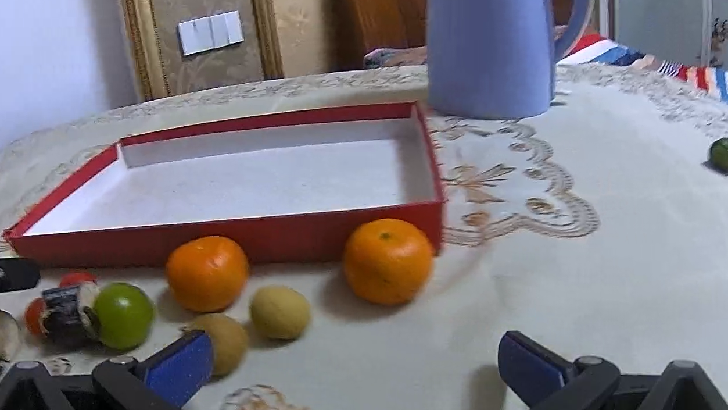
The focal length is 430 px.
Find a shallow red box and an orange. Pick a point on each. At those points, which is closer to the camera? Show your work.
Shallow red box: pixel (288, 184), depth ≈ 34.0 cm
Orange: pixel (388, 255), depth ≈ 20.1 cm
Compare the depths: 20.1 < 34.0
Closer: orange
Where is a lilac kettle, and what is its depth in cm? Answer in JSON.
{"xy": [495, 50], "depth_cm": 41.3}
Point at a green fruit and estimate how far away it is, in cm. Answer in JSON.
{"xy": [124, 310], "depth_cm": 18.8}
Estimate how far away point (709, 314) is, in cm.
16.6
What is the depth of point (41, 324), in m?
0.184
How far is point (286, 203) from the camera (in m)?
0.312
